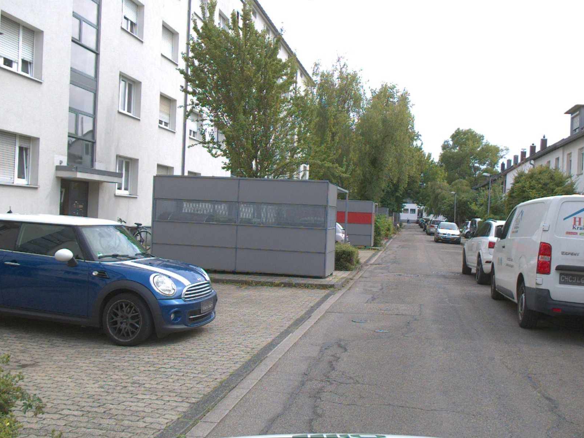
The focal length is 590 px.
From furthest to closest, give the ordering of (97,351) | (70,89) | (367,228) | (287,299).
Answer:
(367,228)
(70,89)
(287,299)
(97,351)

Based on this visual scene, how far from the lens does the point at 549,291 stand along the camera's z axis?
7.79m

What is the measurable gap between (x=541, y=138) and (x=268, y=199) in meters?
51.8

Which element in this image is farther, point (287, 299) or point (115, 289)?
point (287, 299)

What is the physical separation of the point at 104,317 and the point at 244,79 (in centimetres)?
1289

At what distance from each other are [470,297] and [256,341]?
19.4 feet

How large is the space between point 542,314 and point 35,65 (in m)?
14.6

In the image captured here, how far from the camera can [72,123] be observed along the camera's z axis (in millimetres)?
20042

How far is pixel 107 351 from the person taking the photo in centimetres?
670

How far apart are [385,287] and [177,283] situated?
7.24 m

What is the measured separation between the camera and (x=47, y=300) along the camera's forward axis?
288 inches

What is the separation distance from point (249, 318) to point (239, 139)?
11.5 m

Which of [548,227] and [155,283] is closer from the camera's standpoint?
[155,283]

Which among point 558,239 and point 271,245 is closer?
point 558,239

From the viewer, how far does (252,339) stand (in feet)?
24.4

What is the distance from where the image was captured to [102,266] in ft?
23.5

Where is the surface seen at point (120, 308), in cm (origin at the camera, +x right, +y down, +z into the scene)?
(-203, 101, 709)

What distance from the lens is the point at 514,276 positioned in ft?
31.4

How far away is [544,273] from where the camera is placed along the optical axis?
311 inches

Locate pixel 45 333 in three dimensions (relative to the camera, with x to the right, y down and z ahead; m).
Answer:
(-3.08, 1.36, 7.46)

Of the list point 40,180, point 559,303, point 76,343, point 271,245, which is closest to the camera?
point 76,343

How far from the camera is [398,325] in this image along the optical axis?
8465 mm

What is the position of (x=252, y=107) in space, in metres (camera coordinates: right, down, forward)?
(-1.25, -3.35, 18.51)
